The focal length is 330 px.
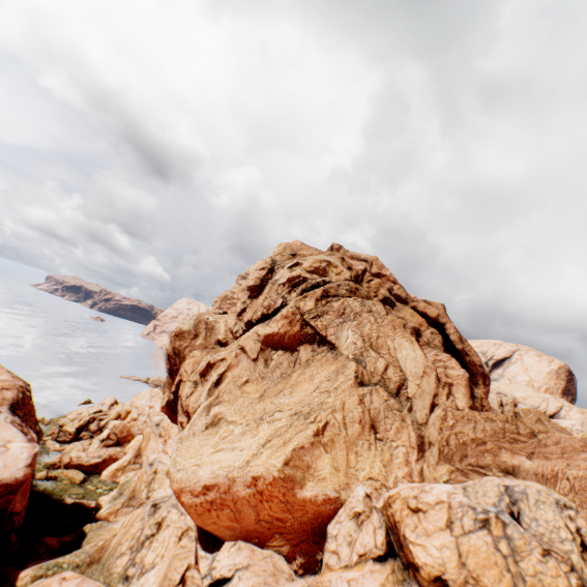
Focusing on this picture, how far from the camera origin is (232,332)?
3381 cm

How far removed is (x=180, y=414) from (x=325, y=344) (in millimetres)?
14292

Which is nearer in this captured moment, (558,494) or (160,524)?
(558,494)

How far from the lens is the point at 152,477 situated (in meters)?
36.4

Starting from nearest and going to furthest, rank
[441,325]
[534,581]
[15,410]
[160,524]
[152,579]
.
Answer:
[534,581] < [152,579] < [160,524] < [15,410] < [441,325]

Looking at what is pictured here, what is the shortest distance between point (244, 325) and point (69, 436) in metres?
39.8

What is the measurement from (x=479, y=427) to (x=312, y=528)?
1451 cm

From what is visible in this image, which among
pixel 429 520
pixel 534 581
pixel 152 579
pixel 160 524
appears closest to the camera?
pixel 534 581

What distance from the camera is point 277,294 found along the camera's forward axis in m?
31.1

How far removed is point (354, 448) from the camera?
22566mm

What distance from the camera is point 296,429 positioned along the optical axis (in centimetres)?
2261

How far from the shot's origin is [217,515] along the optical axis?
20782 mm

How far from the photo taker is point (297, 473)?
68.3 feet

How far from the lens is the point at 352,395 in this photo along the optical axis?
965 inches

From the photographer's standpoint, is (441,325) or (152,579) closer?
(152,579)

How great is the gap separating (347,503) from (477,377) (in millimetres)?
24179

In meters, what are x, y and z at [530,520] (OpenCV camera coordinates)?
(11.98, 11.47, 16.62)

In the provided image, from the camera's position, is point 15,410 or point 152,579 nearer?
point 152,579

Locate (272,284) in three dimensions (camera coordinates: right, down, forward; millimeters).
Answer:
(-1938, -831, 32002)

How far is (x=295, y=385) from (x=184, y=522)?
1154 cm

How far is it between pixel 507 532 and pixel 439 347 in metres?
20.7

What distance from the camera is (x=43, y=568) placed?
74.8 ft

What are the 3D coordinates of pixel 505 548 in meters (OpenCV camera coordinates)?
(9.99, 11.99, 15.53)
